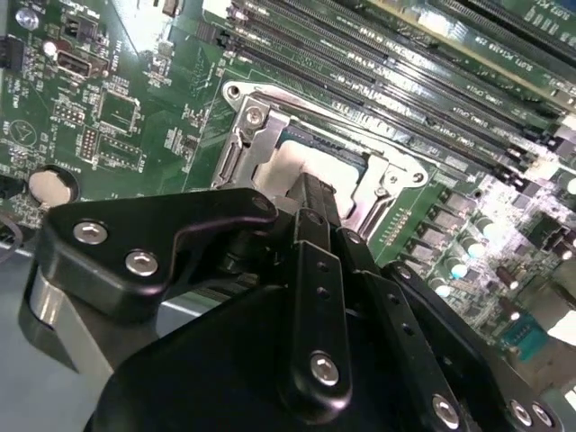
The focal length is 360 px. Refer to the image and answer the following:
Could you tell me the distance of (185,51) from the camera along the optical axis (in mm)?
151

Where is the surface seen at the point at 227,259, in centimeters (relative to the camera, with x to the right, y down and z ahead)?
(-1.8, 1.3, 10.5)

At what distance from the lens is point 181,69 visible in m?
0.154

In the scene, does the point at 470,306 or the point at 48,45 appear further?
the point at 470,306

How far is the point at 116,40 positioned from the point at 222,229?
0.110 meters

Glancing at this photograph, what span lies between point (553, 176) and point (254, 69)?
151 millimetres

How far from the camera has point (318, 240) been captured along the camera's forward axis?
0.110 meters

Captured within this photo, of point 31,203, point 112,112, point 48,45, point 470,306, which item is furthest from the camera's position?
point 470,306

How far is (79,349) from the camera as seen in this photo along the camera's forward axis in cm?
6.6

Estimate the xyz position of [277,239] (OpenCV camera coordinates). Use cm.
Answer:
(-0.3, 0.8, 11.6)

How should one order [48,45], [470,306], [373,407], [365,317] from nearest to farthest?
[373,407] → [365,317] → [48,45] → [470,306]

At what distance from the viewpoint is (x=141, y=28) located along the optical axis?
0.148 m

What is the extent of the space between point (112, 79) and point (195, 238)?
0.109 meters

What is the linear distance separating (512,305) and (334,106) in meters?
0.150

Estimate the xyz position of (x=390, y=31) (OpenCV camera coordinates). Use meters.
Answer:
(0.042, -0.075, 0.144)

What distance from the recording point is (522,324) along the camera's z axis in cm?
20.8

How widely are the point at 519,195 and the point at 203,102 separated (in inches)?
6.30

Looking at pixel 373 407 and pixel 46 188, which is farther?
pixel 46 188

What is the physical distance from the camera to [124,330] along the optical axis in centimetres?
6.7

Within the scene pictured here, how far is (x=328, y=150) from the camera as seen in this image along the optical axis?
162 mm

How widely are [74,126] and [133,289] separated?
137 mm

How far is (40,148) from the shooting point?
172 mm

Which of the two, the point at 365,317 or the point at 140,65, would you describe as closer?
the point at 365,317
